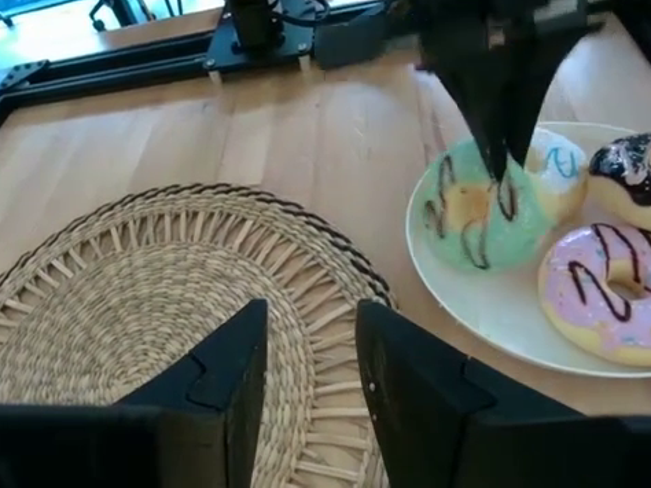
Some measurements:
Along the approach direction, how far must the gripper still advance to reach the pink donut at <625, 290>? In centimeters, please.
=> 13.9 centimetres.
Does the chocolate donut at <644, 172> sit on the left-hand side of the gripper in this picture?
=> No.
How much approach distance remains between the fingertips and the chocolate donut at <644, 172>? In centimeters, please.
=> 16.7 centimetres.
To center the gripper on the pink donut at <625, 290>, go left or right?
=> Right.
